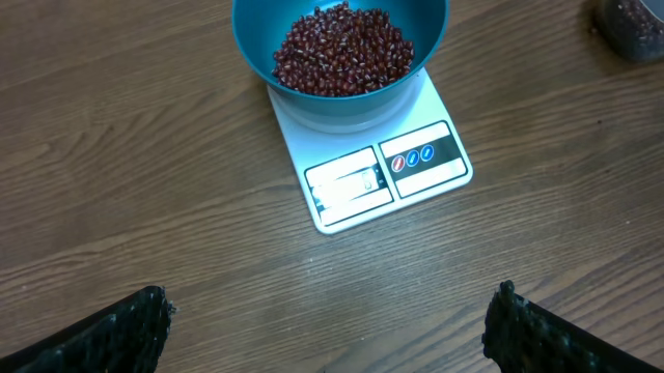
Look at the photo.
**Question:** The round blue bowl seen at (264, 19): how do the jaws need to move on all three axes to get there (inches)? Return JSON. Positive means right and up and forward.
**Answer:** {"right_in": -2.4, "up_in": 3.0, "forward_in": 10.3}

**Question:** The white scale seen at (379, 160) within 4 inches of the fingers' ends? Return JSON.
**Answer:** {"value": false}

